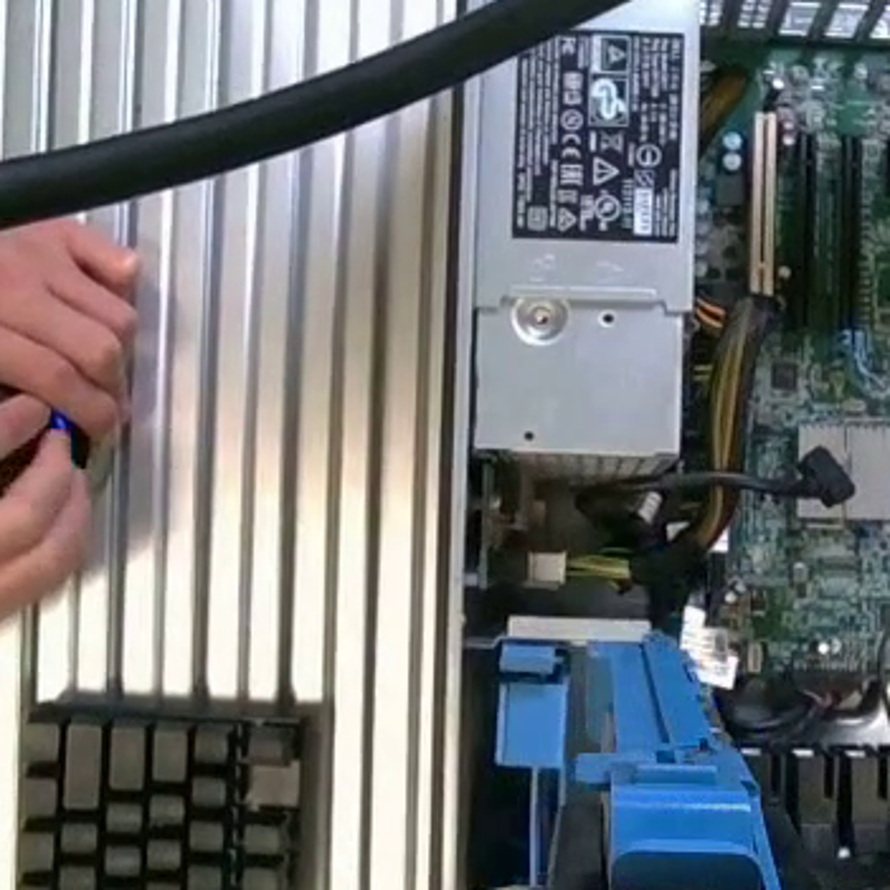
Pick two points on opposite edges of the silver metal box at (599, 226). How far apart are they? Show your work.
Real size ~ 6.6 cm
Endpoints: (476, 224), (694, 229)
Size in pixels = sqrt((694 - 476)**2 + (229 - 224)**2) = 218 px
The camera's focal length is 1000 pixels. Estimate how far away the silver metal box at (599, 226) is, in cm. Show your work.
Depth = focal length * real size / size in pixels = 1000 * 6.6 / 218 = 30.3 cm
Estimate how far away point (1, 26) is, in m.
0.47
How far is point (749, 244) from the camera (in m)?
0.44
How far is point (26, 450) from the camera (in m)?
0.41
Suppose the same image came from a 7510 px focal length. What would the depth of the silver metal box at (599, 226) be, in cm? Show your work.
Depth = focal length * real size / size in pixels = 7510 * 6.6 / 218 = 227.4 cm
